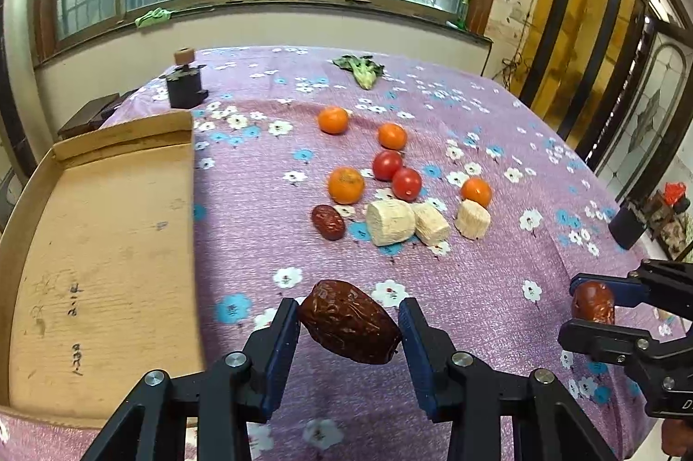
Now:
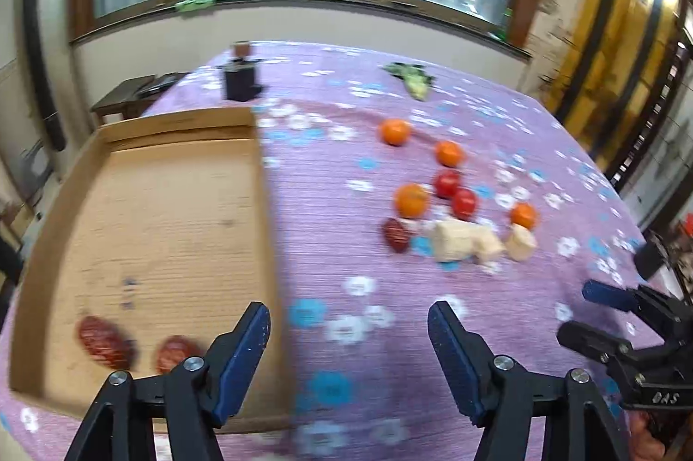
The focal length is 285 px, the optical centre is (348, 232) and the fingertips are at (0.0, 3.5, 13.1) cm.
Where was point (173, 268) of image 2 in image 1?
[111, 274]
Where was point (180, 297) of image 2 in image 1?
[116, 301]
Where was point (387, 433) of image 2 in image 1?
[318, 435]
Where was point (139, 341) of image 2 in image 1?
[81, 346]
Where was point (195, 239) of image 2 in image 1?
[132, 244]
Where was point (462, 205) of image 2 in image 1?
[404, 185]
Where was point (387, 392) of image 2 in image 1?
[316, 390]
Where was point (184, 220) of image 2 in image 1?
[123, 227]
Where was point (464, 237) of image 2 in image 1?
[402, 217]
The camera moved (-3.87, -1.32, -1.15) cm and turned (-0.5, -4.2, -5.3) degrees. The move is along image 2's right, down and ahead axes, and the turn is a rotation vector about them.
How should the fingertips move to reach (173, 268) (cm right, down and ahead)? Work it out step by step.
Same point in image 1: (111, 274)
Lens distortion: too large to triangulate
Estimated depth ≈ 18.3 cm
Right of the camera ≈ -13.1 cm
Down from the camera ≈ 2.7 cm
From the fingertips = (right, down, depth) − fingertips = (-13.1, 2.7, 18.3) − (0.0, 3.5, 13.1) = (-13.1, -0.8, 5.2) cm
Would the fingertips close on that exact spot? no
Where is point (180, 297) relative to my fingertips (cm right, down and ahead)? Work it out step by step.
Same point in image 1: (116, 301)
Lens distortion: too large to triangulate
Estimated depth ≈ 17.0 cm
Right of the camera ≈ -11.7 cm
Down from the camera ≈ 4.6 cm
From the fingertips = (right, down, depth) − fingertips = (-11.7, 4.6, 17.0) − (0.0, 3.5, 13.1) = (-11.7, 1.1, 3.9) cm
Would the fingertips close on that exact spot? no
